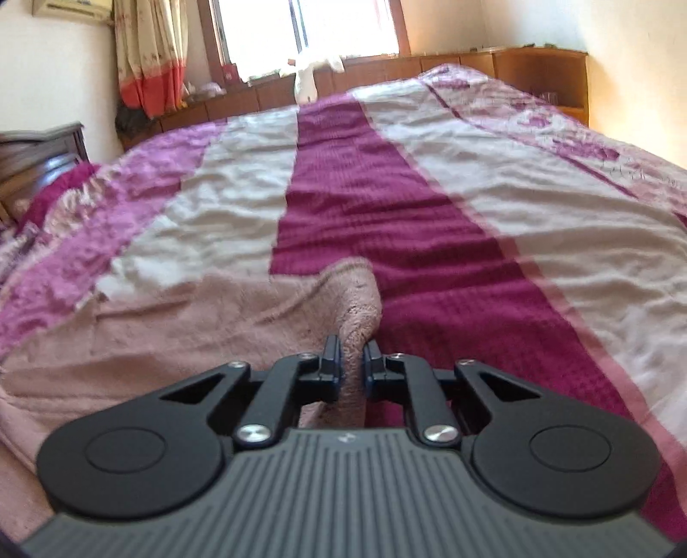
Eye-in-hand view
From the camera's point of view, is pixel <318, 20> more than 200 inches away? Return JSON. Answer: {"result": false}
From the camera's point of view, is pixel <496, 338> more than 9 inches away? Return JSON. Answer: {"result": false}
From the camera's point of view, is pixel <390, 298> more than 12 inches away? Return JSON. Answer: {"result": false}
From the camera's point of view, is pixel <448, 311> more than 10 inches away? Return JSON. Answer: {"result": false}
From the camera's point of view, is pixel <335, 179> more than 9 inches away? Return JSON. Answer: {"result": true}
From the camera's point of view, is pixel <297, 225> more than 5.6 inches away? Return JSON. Answer: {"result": true}
Let me know the depth of pixel <503, 409>. In inches, please. Return JSON. Answer: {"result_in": 2.4}
What's the distance between pixel <318, 20> and pixel <496, 338> (inches)? Return JSON. Answer: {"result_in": 109.4}
